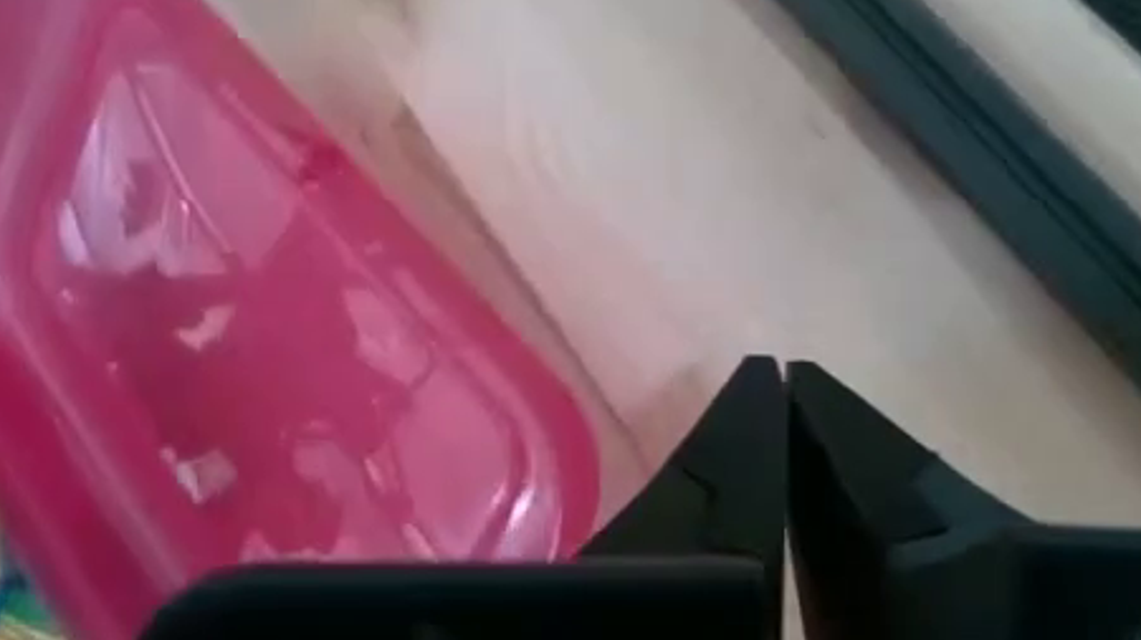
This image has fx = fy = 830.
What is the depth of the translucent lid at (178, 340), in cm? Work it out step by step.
True size ≈ 12.9 cm
Edges: (0, 507), (359, 172)
Size in the image = √((359 - 0)² + (507 - 172)²) = 491 px
Depth = focal length · true size / size in the image = 830 · 12.9 / 491 = 21.8 cm
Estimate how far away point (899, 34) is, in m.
0.18
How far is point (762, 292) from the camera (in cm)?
19.8
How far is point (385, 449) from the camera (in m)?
0.20
